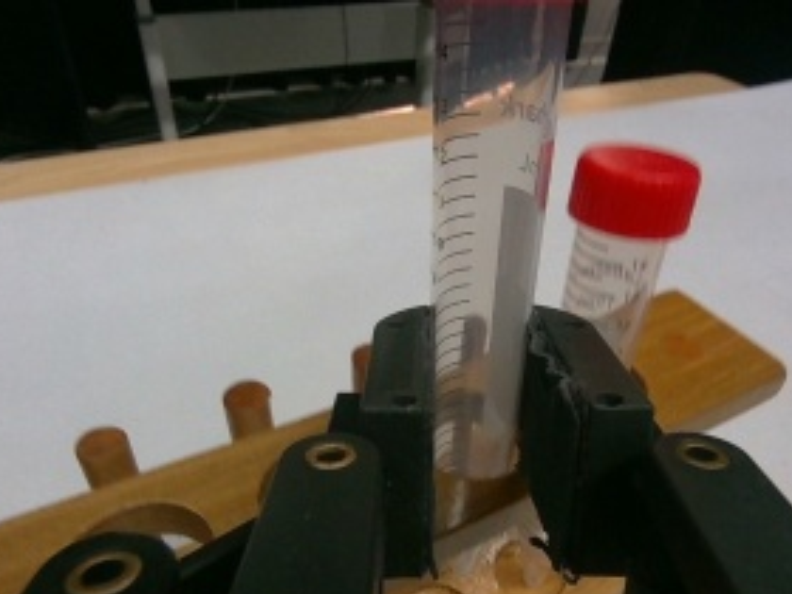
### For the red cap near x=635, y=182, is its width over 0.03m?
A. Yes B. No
B. No

